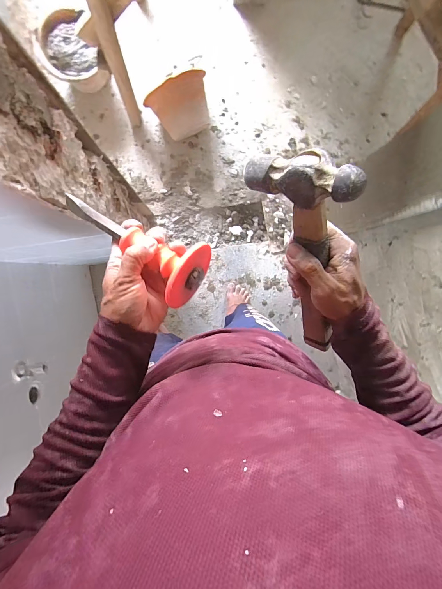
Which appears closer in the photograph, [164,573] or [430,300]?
[164,573]

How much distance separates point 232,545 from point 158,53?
1.590 metres

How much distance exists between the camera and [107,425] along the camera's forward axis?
0.311 meters

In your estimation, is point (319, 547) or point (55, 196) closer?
point (319, 547)

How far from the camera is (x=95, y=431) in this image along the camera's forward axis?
0.997ft

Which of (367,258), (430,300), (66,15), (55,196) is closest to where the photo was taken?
(55,196)

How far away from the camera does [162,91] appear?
1.020m

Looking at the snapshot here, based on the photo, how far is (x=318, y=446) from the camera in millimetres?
205

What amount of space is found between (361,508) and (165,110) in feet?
4.051

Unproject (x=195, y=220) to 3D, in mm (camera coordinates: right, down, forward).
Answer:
(-110, -323, 1259)

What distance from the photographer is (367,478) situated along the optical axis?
7.12 inches

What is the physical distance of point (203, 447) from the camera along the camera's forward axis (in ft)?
0.751

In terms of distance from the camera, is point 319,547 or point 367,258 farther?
point 367,258

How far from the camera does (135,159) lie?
48.03 inches

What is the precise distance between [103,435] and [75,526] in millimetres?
116

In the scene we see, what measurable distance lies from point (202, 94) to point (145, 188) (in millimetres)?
413

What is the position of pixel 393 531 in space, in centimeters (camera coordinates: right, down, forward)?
(9.1, 12.6, 15.4)

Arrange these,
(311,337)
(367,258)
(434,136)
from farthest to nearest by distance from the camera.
1. (367,258)
2. (434,136)
3. (311,337)

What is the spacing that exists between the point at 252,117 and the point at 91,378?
1263mm

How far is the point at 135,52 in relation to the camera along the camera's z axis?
1.208 m

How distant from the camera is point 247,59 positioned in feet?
3.916

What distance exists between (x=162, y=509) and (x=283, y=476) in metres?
0.078

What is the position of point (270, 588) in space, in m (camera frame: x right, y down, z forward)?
(0.024, 0.142, 0.140)
